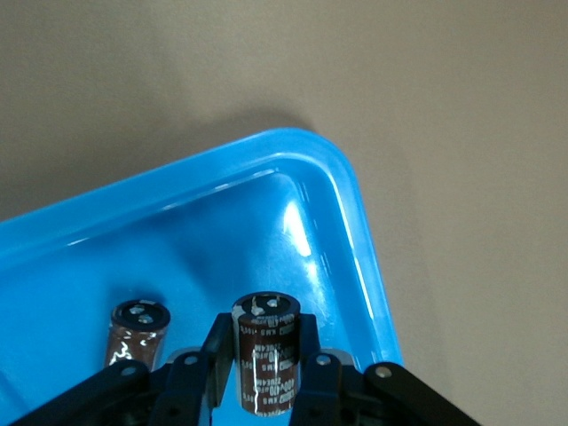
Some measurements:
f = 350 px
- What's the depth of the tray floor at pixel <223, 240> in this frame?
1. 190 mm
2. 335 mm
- 1
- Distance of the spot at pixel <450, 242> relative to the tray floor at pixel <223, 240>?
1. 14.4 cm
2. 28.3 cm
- 1
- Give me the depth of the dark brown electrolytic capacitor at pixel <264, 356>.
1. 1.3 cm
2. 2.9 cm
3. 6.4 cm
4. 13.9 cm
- 4
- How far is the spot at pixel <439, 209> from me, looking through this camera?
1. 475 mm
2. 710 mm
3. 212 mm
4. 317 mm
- 3
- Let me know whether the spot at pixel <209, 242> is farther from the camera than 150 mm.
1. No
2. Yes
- 2
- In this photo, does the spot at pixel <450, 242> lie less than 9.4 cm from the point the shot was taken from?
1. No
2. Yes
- 1
